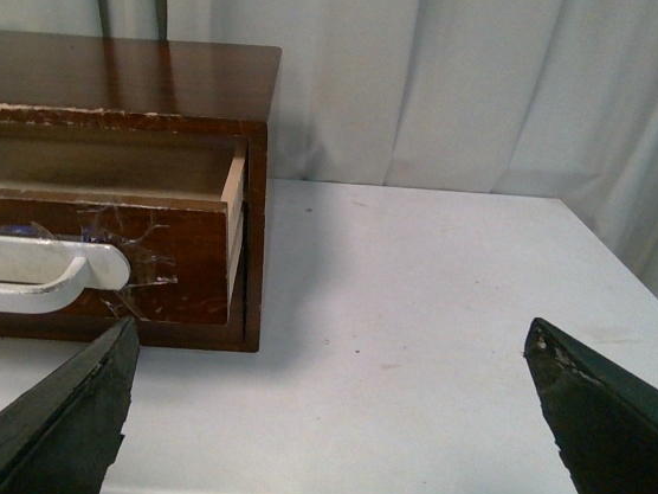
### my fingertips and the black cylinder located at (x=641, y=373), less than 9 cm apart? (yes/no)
can't see any black cylinder

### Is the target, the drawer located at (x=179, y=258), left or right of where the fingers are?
left

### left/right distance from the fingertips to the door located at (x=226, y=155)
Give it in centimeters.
can't see any door

